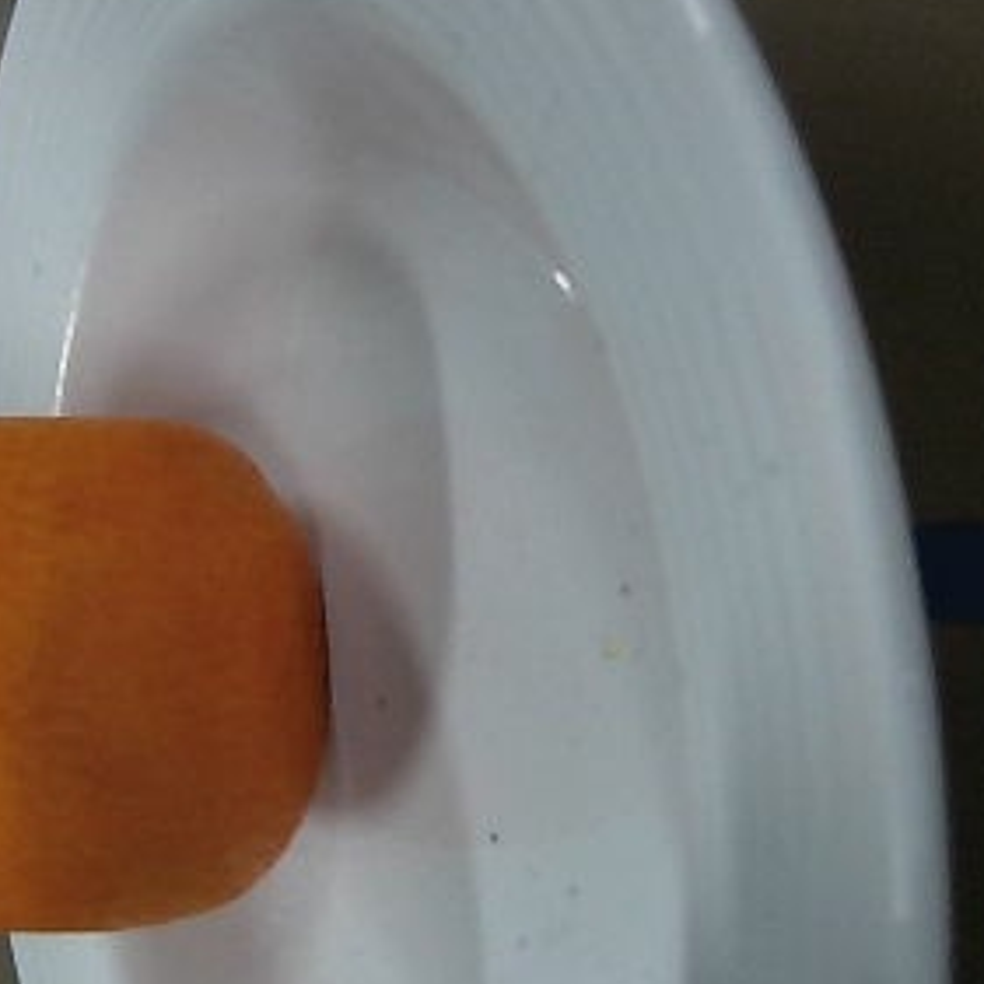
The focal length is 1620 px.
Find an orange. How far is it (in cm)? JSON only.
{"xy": [57, 635], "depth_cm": 18.5}
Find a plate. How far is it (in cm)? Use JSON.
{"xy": [393, 176], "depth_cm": 18.8}
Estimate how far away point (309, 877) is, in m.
0.229
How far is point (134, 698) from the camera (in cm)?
18.8
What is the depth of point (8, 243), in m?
0.243
